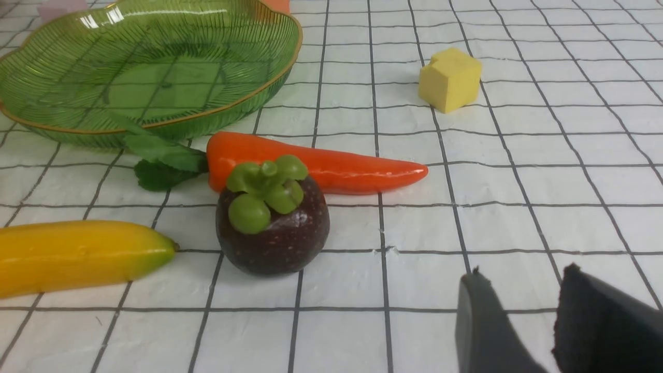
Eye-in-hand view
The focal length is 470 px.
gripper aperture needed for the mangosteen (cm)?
6.2
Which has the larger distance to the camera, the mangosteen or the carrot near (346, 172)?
carrot
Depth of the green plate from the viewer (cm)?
47.3
